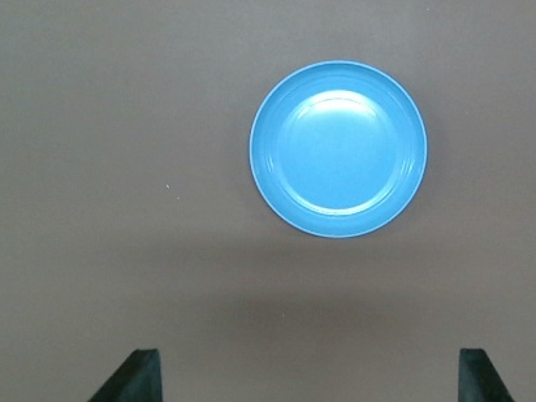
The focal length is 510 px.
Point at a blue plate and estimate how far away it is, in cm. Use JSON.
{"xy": [337, 138], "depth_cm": 57.8}
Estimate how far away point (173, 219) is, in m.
0.581
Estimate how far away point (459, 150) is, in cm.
59.6
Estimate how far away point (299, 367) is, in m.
0.607
